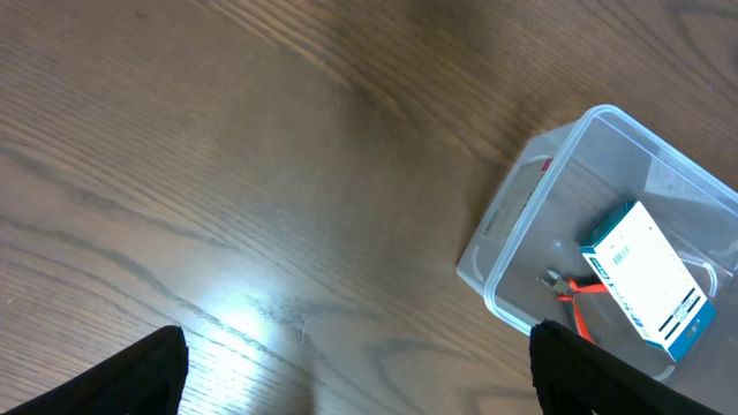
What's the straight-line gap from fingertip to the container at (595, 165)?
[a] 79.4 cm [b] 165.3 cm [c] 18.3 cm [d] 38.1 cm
d

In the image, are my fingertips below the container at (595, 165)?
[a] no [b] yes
b

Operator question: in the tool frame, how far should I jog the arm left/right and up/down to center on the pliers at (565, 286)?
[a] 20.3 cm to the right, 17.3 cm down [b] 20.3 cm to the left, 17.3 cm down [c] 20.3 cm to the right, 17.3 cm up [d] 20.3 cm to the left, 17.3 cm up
a

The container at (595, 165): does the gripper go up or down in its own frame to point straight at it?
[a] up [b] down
b

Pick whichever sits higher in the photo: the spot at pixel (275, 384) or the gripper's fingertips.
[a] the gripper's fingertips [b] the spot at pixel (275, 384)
a

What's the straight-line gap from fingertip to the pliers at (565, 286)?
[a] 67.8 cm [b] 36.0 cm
b

